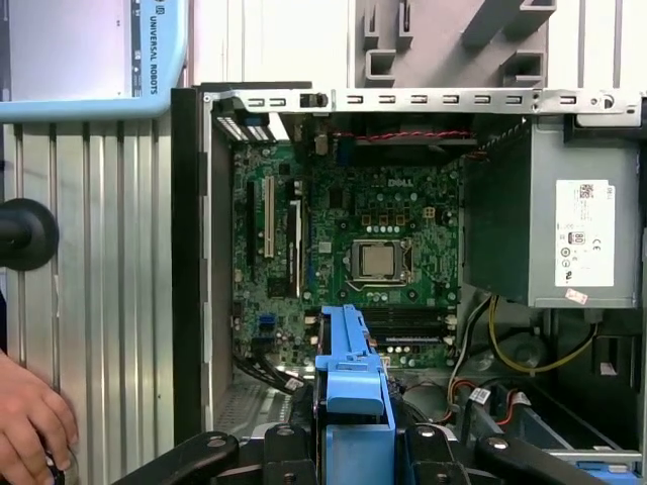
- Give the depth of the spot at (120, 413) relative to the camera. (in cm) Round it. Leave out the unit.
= 47
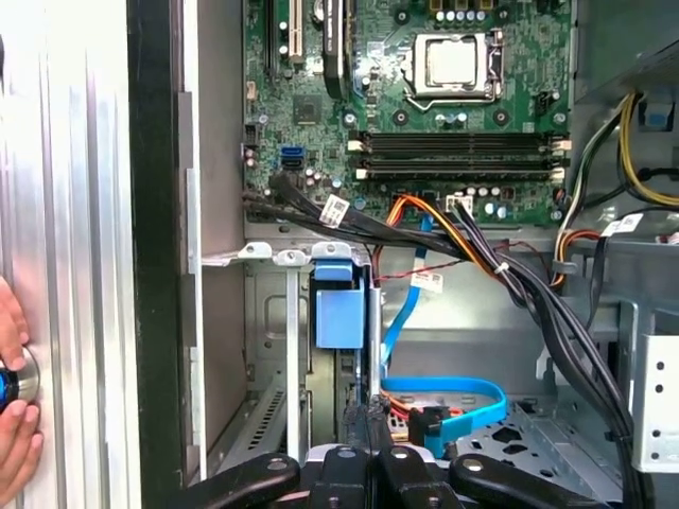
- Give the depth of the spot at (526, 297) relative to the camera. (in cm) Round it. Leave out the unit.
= 26
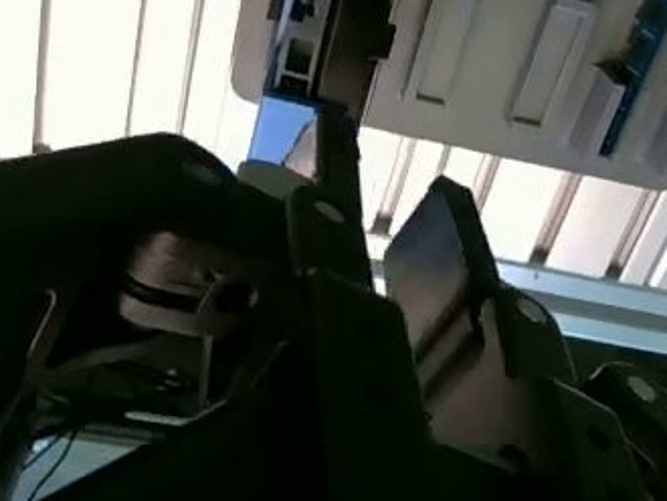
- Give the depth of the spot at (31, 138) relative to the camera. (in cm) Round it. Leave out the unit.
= 36
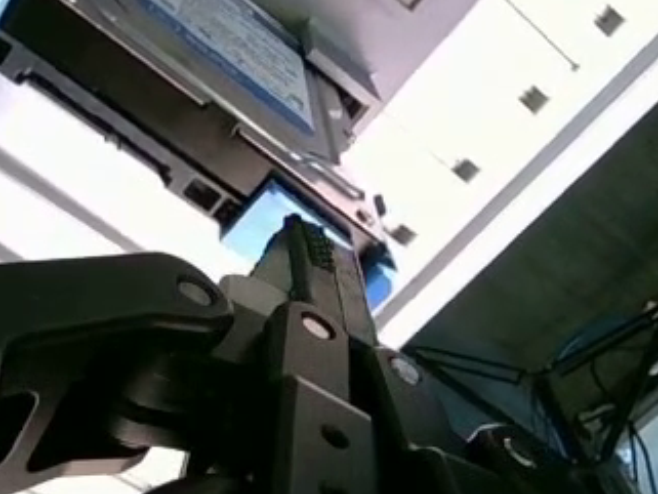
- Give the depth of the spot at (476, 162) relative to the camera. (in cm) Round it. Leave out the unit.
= 36
